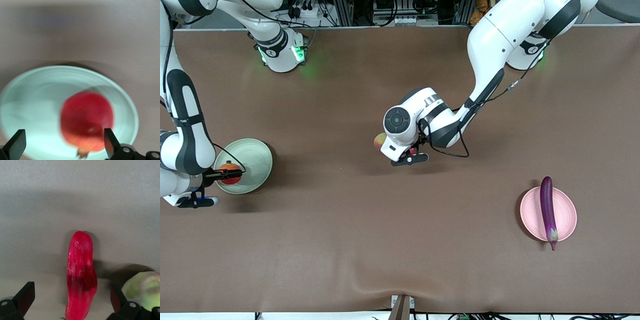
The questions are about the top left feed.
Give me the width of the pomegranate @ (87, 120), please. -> Looks like 6.5 centimetres.
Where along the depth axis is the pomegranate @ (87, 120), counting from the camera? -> That's 15.1 centimetres.
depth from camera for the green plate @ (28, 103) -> Depth: 22.8 centimetres.
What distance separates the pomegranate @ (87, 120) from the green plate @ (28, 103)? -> Around 12.2 centimetres, point to point.
